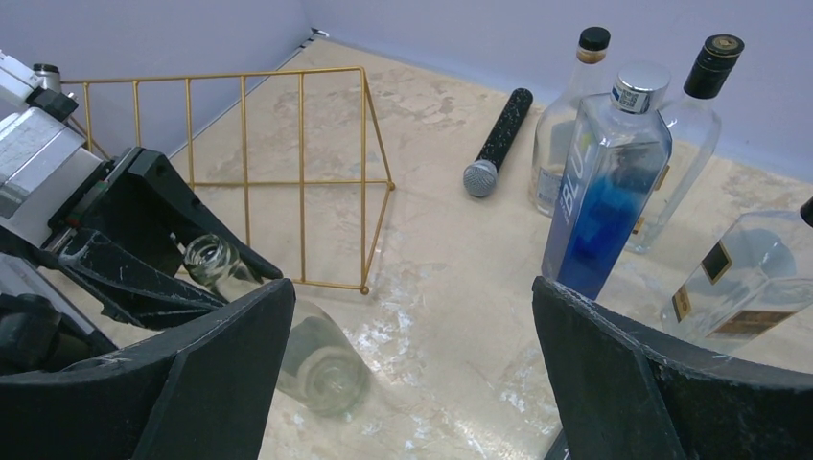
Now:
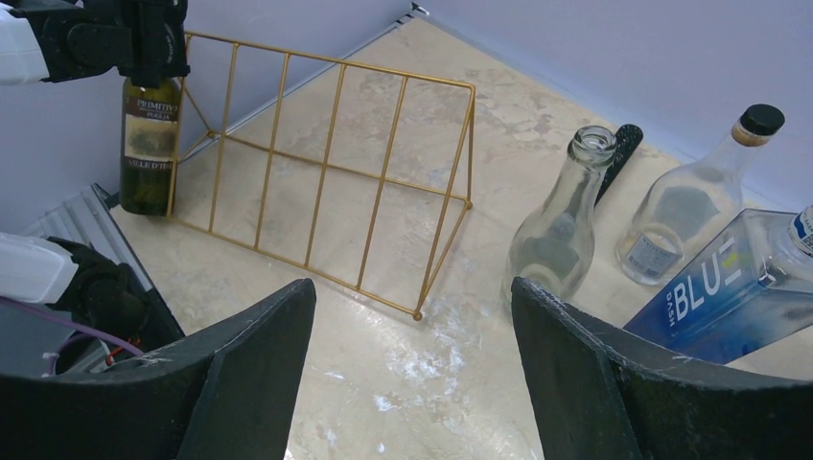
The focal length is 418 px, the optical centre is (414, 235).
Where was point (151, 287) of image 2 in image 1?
[94, 330]
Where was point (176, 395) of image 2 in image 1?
on the gripper
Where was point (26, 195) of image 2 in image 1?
out of view
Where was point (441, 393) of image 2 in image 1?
[396, 354]
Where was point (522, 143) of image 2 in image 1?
[430, 125]
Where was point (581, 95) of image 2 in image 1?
[475, 75]
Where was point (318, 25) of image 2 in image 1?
[224, 59]
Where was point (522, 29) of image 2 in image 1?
[411, 29]
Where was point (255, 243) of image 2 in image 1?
hidden
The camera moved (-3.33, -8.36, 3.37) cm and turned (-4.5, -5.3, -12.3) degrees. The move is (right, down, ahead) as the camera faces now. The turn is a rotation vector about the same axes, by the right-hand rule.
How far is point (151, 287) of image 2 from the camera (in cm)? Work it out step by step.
Match in image 1: (94, 330)
Lens distortion: small
Without the rotation = (94, 330) rotated by (4.5, 5.3, 12.3) degrees = (145, 230)
Disparity in y = 230 − 287 = -57 px
Pixels from centre = 230 − 235 = -5 px
Depth = (focal length × move down − pixels from centre × move ahead) ÷ disparity = (418 × (-8.36) − (-5) × 3.37) ÷ (-57) = (-3494.48 − (-16.85)) ÷ (-57) = -3477.63 ÷ (-57) = 61.0 cm
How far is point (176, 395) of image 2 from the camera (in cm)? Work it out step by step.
Match in image 1: it moves with the camera, so can't triangulate
Depth by eye ≈ 7.1 cm
